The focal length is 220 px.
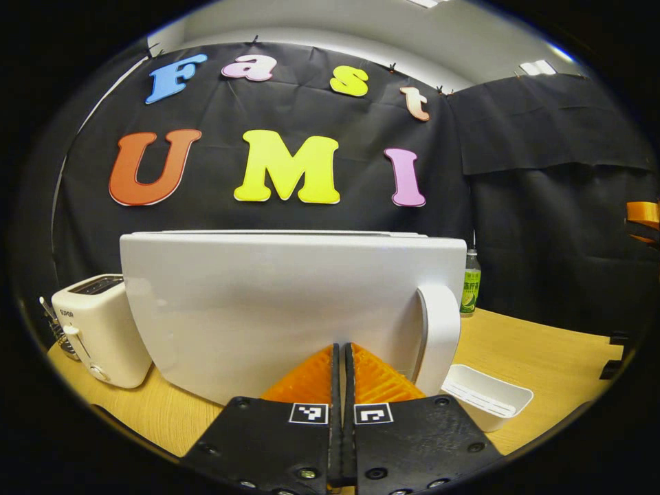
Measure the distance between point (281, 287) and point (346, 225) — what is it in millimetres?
565

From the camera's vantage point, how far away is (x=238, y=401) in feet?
0.20

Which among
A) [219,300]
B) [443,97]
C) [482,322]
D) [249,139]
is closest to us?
[219,300]

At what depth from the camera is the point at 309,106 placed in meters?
0.65

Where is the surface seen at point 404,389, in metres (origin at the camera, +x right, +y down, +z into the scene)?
(0.032, 0.074, 0.076)

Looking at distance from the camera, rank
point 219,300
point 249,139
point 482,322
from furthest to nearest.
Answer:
point 249,139 → point 482,322 → point 219,300

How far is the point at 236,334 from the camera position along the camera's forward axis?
12.6 centimetres

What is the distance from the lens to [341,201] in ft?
2.23

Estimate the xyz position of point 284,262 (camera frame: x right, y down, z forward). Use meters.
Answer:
(-0.027, 0.010, 0.127)

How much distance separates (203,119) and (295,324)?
741 millimetres

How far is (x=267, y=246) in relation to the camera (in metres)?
0.12

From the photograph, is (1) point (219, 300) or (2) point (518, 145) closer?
(1) point (219, 300)

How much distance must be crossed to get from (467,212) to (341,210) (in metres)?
0.63

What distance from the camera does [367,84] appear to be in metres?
0.72

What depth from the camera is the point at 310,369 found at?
10.1 centimetres

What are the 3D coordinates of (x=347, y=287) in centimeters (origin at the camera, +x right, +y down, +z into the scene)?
(1.1, 2.8, 13.3)

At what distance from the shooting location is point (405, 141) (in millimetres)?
774

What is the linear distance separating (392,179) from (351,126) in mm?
282

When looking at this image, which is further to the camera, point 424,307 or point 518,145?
point 518,145

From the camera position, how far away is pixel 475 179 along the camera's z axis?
2.778 feet

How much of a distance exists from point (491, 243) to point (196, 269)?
1075mm

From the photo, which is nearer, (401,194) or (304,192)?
(304,192)

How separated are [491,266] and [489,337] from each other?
0.62 m
